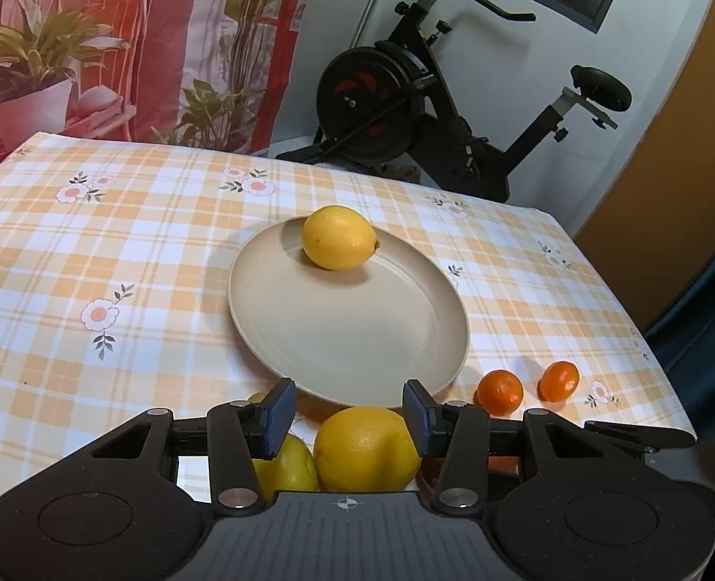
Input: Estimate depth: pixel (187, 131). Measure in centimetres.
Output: 72.4
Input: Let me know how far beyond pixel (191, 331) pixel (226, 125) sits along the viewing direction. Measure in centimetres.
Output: 56.9
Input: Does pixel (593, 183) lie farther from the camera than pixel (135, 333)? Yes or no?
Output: Yes.
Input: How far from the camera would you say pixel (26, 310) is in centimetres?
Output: 20.5
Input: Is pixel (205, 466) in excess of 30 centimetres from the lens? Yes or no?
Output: No.
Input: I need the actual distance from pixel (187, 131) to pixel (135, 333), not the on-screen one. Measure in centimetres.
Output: 66.1
